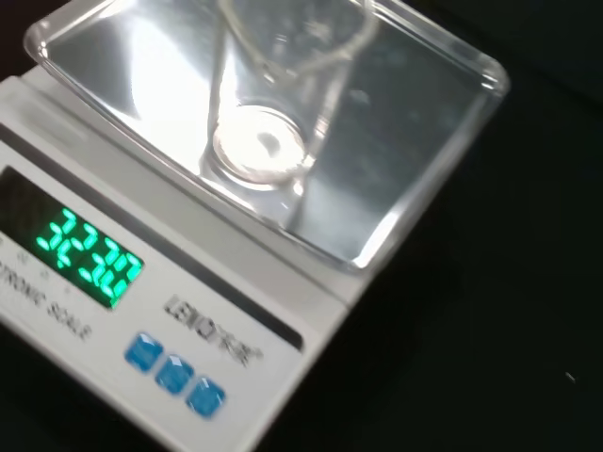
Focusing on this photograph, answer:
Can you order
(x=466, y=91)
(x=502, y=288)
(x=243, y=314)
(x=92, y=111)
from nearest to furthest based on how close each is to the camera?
(x=243, y=314) → (x=92, y=111) → (x=466, y=91) → (x=502, y=288)

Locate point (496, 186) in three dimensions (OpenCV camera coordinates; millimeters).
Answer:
(121, -25, 365)

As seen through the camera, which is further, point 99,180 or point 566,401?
point 566,401

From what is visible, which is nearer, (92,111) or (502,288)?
(92,111)

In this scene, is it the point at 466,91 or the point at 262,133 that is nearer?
the point at 262,133

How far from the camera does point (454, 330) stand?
31.5 centimetres

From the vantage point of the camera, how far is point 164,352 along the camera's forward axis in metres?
0.245

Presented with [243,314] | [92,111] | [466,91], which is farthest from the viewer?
[466,91]

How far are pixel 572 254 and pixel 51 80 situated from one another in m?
0.305

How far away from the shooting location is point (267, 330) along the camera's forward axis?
0.799 ft

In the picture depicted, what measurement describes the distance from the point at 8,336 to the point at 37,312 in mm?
28

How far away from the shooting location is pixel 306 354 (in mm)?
241

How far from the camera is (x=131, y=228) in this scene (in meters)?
0.254

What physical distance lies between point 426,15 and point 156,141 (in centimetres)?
26.1

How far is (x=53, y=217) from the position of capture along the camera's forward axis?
0.258 m

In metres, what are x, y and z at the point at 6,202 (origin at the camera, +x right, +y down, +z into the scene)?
(-0.133, -0.011, 0.260)

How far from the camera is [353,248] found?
0.242m

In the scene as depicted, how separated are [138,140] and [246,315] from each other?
88mm

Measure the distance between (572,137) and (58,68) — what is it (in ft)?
1.061

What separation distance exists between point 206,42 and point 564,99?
0.865ft

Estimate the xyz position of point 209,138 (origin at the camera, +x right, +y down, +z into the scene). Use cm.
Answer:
(-4.3, -4.0, 26.2)

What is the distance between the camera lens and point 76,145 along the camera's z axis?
0.262m

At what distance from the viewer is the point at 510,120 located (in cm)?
39.4
